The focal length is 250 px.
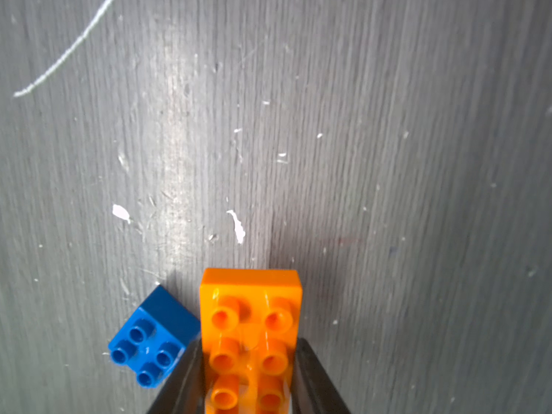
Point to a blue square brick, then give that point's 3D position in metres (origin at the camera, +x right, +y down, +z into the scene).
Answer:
(151,339), at (-0.060, 0.059, 0.114)

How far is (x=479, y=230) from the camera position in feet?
0.36

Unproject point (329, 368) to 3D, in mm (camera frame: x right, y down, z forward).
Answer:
(27, 78, 130)

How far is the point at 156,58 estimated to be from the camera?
10.5 centimetres

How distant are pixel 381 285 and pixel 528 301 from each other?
6.0cm

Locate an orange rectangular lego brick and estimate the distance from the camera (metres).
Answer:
(251, 324), 0.079 metres

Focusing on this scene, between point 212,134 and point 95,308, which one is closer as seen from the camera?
point 212,134

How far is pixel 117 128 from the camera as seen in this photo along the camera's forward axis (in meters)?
0.11

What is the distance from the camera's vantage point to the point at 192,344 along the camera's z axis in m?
0.09

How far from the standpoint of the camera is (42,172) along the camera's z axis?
0.12 meters

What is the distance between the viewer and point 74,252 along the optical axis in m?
0.13

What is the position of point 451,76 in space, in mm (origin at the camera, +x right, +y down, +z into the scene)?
(66, -46, 100)

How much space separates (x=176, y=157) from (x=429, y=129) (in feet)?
0.35

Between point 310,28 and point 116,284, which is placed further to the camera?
point 116,284

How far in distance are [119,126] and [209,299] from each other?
0.294 feet

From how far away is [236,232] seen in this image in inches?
4.67

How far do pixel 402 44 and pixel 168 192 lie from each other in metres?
0.11

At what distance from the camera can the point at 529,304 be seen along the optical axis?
0.379 ft

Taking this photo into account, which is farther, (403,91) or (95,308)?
(95,308)
